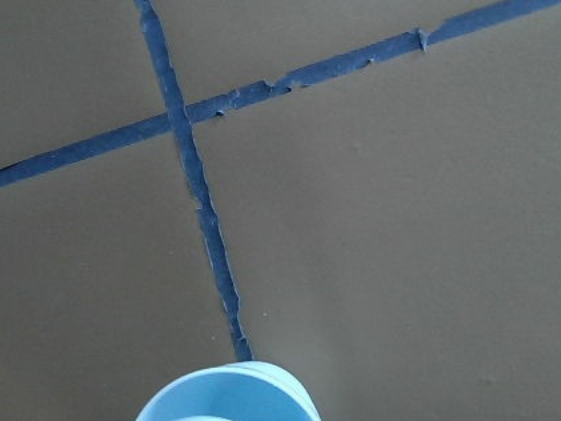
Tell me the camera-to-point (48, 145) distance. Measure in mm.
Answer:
Roughly 319 mm.
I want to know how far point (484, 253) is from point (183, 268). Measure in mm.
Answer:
~146 mm
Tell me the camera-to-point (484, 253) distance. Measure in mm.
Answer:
Depth: 296 mm.
